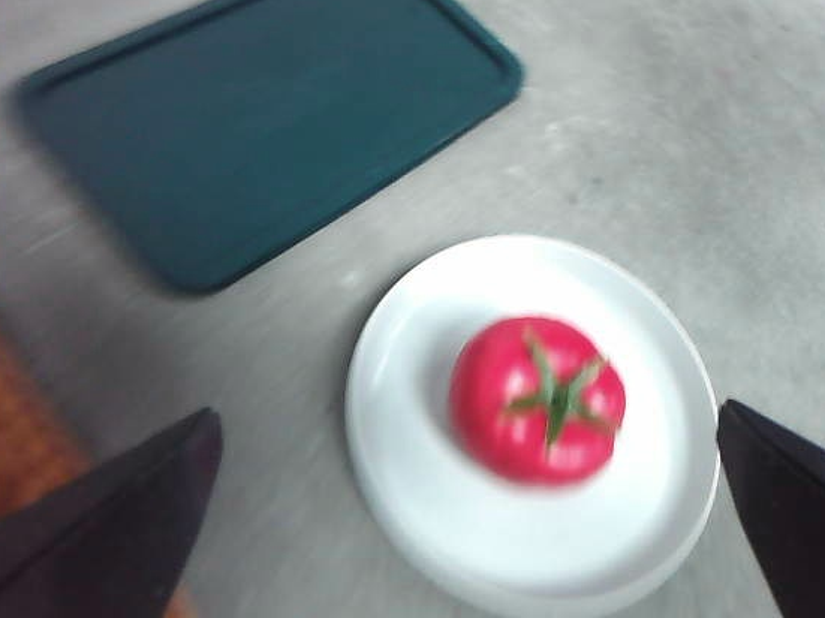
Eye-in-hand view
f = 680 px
Query: To get my fingers lined up with the plate near (x=416, y=409), which way and how far do I move sideways (centimetres)? Answer in a sentence.
Result: Centering the tool tip on the plate near (x=416, y=409) calls for a sideways translation of 2.8 centimetres to the left.
Query: Determine if the end effector, advanced 10 centimetres along its pointing direction, would still be short of the tomato near (x=538, y=398).
Result: yes
Query: From the jaws, how far left or right is the tomato near (x=538, y=398) (centimetres)? Answer in a sentence.
Result: The lateral move that lines the hand up with the tomato near (x=538, y=398) is 2.7 centimetres to the right.
